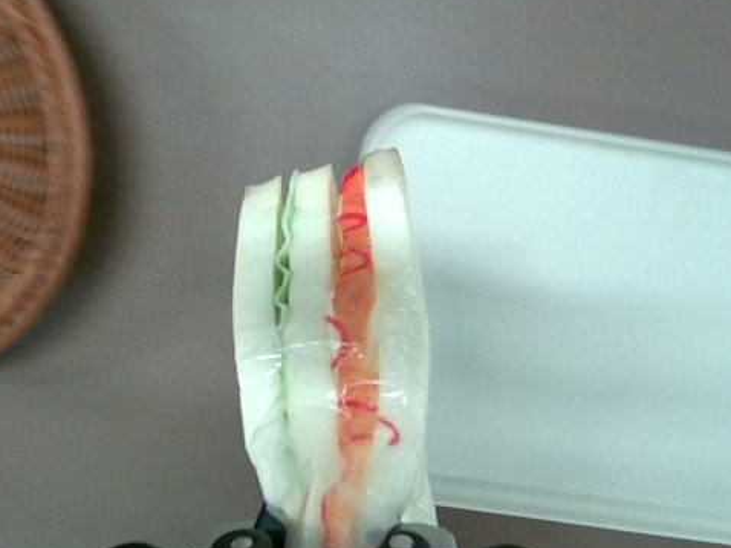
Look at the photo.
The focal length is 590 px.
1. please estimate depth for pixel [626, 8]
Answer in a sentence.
Its depth is about 352 millimeters.
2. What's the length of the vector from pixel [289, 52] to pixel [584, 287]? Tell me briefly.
~237 millimeters
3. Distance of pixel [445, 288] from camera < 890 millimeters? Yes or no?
Yes.
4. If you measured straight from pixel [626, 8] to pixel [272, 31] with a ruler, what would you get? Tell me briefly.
210 millimeters or so.
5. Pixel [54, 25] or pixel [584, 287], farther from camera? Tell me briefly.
Pixel [584, 287], by depth.
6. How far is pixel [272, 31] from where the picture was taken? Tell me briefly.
365 millimeters or so.
